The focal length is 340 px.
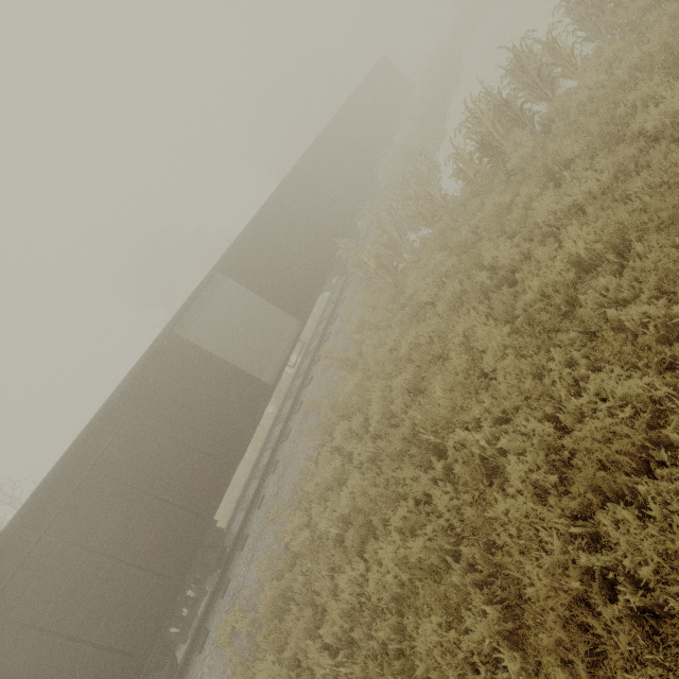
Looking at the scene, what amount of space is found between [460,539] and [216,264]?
1041cm

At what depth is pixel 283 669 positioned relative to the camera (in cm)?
529

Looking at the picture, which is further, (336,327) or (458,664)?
(336,327)

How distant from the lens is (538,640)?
2.97 m

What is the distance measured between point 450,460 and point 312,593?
3.60 m

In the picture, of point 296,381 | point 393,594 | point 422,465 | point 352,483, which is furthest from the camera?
point 296,381

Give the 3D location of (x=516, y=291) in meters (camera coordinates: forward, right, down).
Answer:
(5.41, 2.81, -0.77)

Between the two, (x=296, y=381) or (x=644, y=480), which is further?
(x=296, y=381)

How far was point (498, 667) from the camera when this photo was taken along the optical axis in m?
3.25

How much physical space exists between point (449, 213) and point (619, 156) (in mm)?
5077

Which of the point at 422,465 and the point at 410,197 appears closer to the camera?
the point at 422,465

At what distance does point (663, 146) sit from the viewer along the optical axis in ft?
13.6

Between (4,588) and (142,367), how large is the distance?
489 cm

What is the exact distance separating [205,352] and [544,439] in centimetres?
895

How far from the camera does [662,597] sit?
7.87ft

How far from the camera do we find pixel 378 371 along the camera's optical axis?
25.5 ft

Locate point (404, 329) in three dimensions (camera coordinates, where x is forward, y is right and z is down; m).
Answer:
(8.48, 1.63, -0.25)

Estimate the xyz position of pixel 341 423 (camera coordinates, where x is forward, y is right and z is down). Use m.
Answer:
(8.23, 0.04, 2.05)

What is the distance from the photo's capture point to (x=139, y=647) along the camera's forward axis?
695cm

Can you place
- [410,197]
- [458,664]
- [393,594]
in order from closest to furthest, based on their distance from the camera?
[458,664] < [393,594] < [410,197]

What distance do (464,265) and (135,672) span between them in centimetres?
1057

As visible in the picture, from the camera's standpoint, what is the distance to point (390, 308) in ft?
31.6
